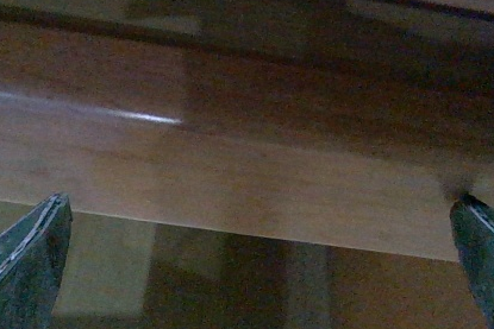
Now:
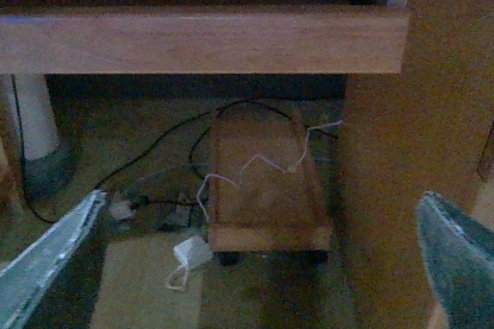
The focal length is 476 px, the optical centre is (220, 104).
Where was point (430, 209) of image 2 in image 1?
on the gripper
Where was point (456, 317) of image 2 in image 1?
on the gripper
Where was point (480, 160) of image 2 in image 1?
out of view
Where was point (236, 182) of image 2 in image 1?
hidden
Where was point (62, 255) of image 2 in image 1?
on the gripper
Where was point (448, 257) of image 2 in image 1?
on the gripper
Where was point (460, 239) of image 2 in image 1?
on the gripper
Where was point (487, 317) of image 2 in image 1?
on the gripper
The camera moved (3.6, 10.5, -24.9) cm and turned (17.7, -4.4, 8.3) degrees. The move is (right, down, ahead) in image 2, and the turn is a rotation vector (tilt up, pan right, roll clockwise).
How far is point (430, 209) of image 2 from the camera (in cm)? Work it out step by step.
In image 1: it moves with the camera, so can't triangulate
Depth by eye ≈ 9.7 cm
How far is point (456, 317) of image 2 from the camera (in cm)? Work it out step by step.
In image 1: it moves with the camera, so can't triangulate
Depth by eye ≈ 8.7 cm
